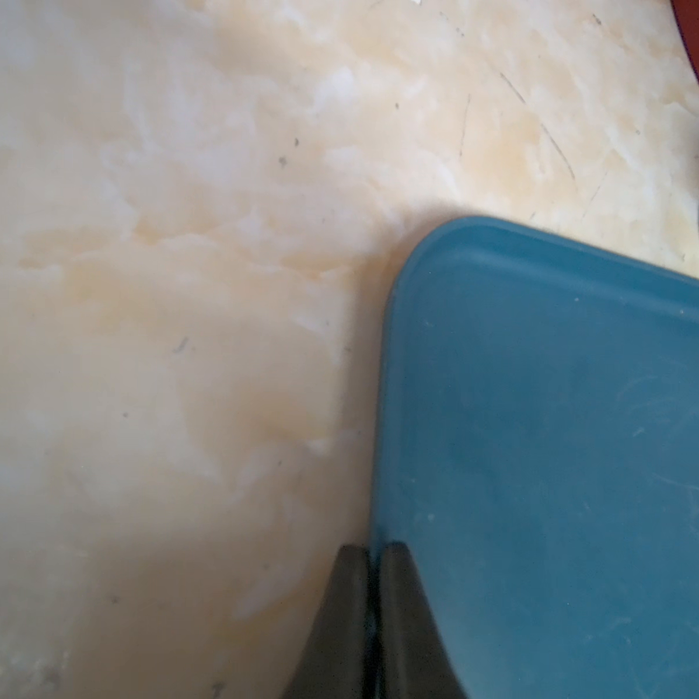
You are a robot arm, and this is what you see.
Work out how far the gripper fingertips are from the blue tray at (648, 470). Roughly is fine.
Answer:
4 inches
